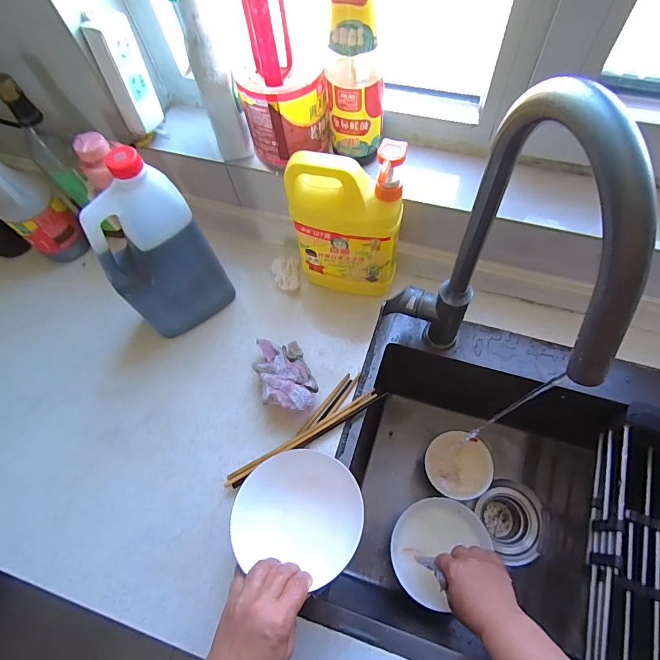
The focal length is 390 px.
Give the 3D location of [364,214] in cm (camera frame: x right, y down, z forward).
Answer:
(4.3, -13.8, 48.5)

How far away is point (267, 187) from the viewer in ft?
2.057

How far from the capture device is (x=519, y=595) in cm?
71.9

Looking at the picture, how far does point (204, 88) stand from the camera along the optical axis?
1.667ft

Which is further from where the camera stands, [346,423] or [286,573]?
[346,423]

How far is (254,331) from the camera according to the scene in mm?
623

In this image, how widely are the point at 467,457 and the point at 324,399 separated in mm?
294

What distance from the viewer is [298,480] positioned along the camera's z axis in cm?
45.4

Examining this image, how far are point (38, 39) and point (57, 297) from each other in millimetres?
358

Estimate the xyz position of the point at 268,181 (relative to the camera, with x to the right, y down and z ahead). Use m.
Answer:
(-0.093, -0.224, 0.618)

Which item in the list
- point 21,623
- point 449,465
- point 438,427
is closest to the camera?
point 449,465

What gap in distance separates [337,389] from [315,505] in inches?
6.68

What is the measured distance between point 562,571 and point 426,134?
0.820 m

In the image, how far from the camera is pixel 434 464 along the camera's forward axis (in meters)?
0.657

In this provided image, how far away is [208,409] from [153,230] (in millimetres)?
254

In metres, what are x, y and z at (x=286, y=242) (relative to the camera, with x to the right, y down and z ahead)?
(-0.075, -0.150, 0.703)

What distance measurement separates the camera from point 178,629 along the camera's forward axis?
448 millimetres

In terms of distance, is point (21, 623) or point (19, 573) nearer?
point (19, 573)

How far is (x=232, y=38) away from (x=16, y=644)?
171.8 centimetres

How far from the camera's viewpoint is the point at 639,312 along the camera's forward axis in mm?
527

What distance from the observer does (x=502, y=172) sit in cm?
31.7

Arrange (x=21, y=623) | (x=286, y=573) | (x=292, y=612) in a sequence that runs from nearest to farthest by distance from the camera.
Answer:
(x=292, y=612) → (x=286, y=573) → (x=21, y=623)

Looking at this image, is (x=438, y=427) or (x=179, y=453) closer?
(x=179, y=453)
